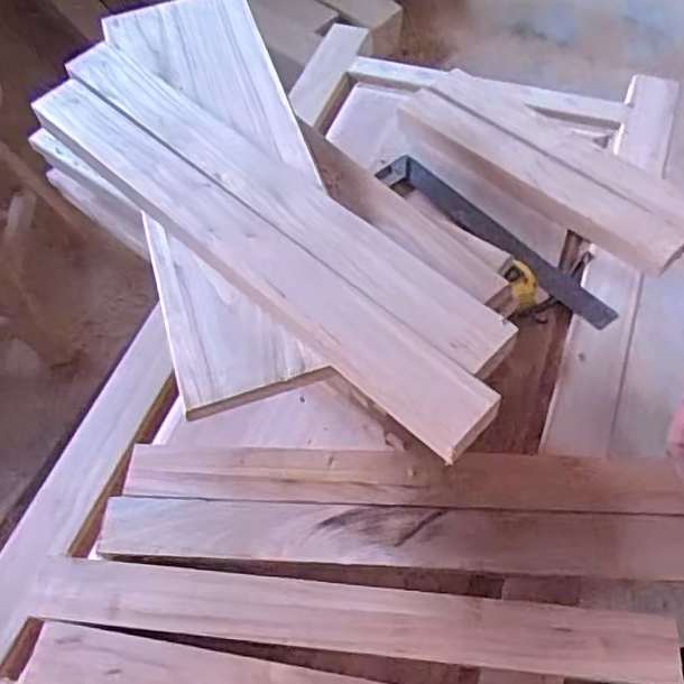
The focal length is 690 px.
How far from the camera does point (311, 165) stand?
0.572 metres

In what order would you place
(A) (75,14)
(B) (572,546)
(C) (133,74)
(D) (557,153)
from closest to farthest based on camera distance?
(B) (572,546), (C) (133,74), (D) (557,153), (A) (75,14)

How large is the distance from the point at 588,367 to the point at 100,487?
1.523ft

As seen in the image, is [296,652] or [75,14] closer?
[296,652]

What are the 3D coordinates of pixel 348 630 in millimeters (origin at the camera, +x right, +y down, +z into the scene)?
(5, 212, 508)

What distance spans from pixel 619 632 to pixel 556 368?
0.251 metres

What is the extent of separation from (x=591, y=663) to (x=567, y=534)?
9.2cm

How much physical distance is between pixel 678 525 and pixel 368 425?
257mm

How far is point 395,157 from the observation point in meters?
0.795

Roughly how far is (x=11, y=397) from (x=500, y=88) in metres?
1.017

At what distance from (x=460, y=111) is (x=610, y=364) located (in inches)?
13.62

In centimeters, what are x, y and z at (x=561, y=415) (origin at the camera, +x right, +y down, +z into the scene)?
(20.0, 6.7, 63.1)

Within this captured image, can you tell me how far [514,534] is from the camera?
54.2 centimetres

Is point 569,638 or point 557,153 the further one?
point 557,153

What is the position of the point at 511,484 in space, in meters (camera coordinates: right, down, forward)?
(0.138, 0.116, 0.562)

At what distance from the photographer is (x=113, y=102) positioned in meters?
0.598

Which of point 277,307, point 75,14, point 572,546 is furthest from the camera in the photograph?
point 75,14

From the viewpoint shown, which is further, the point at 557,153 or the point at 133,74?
the point at 557,153

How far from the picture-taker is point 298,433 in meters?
0.622

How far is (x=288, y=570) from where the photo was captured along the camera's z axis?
532 mm

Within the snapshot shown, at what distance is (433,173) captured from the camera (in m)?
0.784

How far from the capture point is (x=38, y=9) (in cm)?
195.5

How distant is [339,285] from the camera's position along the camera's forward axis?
1.567 ft
